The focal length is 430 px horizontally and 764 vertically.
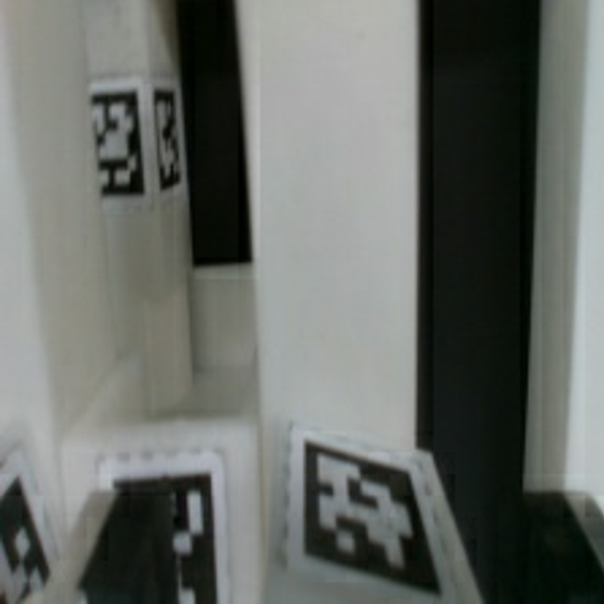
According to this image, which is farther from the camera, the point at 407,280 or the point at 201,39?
the point at 201,39

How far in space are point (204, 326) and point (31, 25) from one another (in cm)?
10.8

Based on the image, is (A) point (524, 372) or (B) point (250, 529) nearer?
(B) point (250, 529)

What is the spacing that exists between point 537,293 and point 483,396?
0.111ft

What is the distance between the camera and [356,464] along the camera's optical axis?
0.258ft

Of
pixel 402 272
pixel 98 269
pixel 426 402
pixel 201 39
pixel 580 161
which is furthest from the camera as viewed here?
pixel 426 402

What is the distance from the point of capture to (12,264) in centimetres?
8.1

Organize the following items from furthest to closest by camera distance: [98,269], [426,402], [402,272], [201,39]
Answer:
[426,402]
[201,39]
[98,269]
[402,272]

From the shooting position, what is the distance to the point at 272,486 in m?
0.086

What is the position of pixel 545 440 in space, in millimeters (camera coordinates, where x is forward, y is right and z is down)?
(173, 99, 31)

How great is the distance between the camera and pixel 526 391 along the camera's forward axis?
7.47 inches

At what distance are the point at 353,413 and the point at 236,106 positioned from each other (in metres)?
0.113

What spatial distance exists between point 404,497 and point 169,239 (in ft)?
0.377

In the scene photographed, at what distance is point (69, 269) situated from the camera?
93mm

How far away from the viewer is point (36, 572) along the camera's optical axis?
0.267ft

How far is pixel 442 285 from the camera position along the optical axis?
0.606ft

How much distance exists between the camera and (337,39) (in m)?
0.074

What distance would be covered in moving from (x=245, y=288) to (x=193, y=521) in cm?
9.7

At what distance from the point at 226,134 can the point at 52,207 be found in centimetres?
9.5

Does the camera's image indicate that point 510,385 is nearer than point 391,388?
No

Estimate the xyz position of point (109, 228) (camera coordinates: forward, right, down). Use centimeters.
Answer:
(15.2, -6.8, -1.5)

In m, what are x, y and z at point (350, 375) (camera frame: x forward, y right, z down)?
(0.082, 0.009, 0.008)

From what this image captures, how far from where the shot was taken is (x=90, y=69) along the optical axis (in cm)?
14.6
